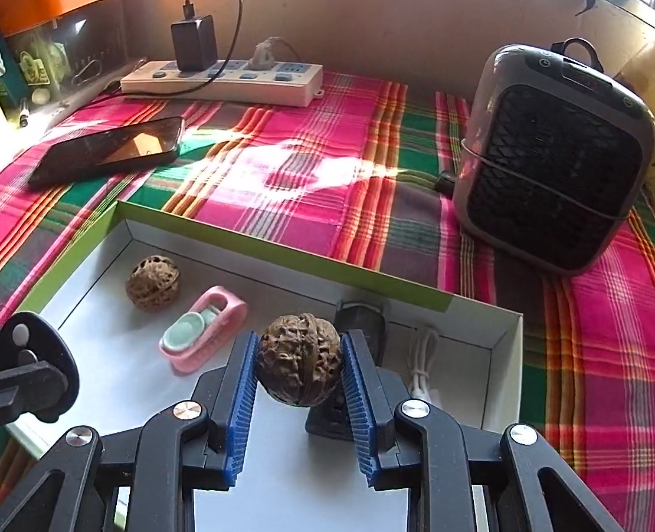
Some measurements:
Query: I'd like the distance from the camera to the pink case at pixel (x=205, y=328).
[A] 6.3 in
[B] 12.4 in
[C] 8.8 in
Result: A
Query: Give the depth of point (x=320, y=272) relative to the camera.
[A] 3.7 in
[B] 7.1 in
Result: B
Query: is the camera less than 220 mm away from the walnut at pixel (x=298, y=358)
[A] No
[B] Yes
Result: B
